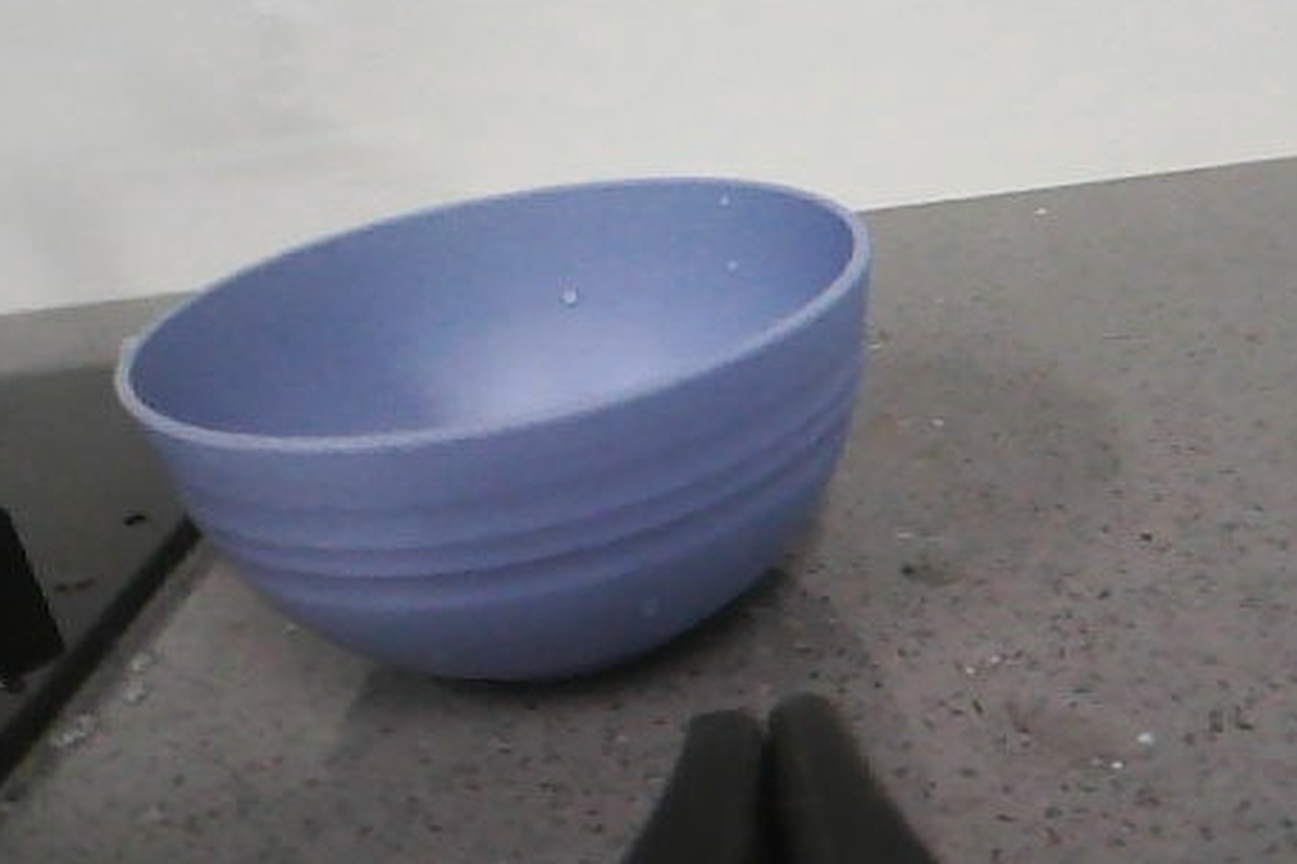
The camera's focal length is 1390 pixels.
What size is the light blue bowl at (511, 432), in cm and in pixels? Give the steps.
True span: about 12.0 cm
Opposite edges: (182, 494), (856, 382)
Span in pixels = sqrt((856 - 182)^2 + (494 - 382)^2) = 683 px
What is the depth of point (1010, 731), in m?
0.247
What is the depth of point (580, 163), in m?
0.570
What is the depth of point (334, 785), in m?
0.261
